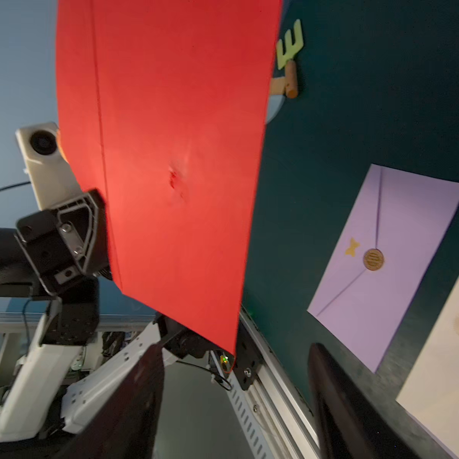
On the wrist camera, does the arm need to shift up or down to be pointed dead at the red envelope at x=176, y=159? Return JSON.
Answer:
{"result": "up"}
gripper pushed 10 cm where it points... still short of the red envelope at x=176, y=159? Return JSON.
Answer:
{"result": false}
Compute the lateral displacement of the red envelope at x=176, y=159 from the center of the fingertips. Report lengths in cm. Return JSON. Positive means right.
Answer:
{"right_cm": -2.8}
